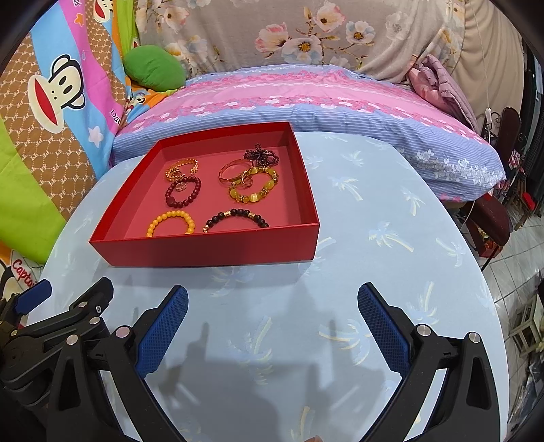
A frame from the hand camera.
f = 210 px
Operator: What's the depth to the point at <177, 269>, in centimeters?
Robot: Approximately 19.9 cm
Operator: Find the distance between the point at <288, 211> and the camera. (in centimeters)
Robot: Approximately 24.2 cm
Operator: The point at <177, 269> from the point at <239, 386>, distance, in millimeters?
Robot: Approximately 129 mm
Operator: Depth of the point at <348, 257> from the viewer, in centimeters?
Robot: Approximately 19.7 cm
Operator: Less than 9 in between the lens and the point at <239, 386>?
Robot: Yes
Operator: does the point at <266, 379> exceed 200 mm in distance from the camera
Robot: No
